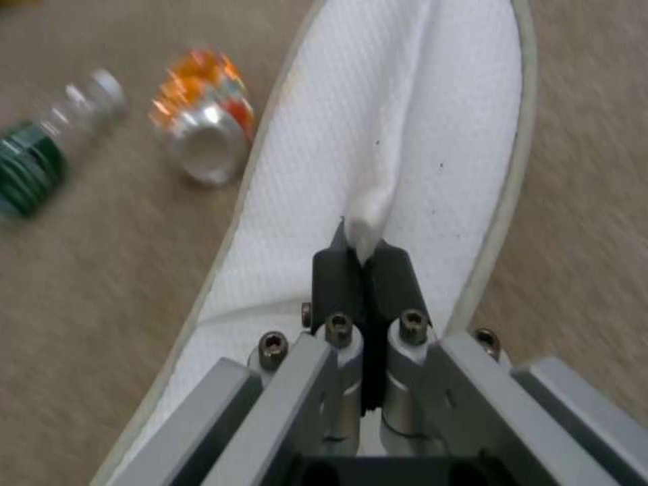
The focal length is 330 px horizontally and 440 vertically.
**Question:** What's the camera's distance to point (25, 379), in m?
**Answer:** 0.230

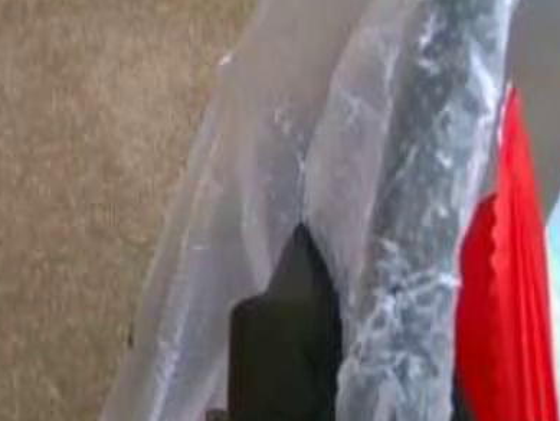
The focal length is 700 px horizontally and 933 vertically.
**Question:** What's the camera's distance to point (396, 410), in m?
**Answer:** 0.096

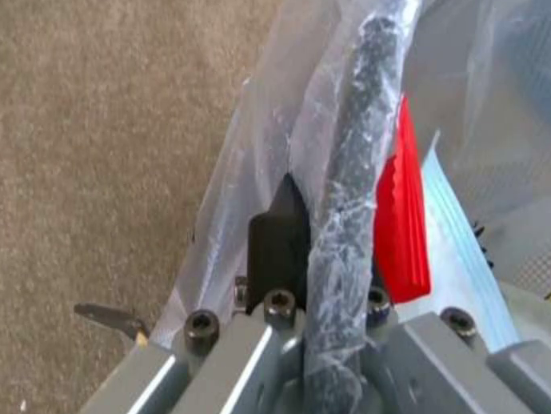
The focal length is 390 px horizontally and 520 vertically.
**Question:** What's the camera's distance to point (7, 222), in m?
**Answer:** 0.323

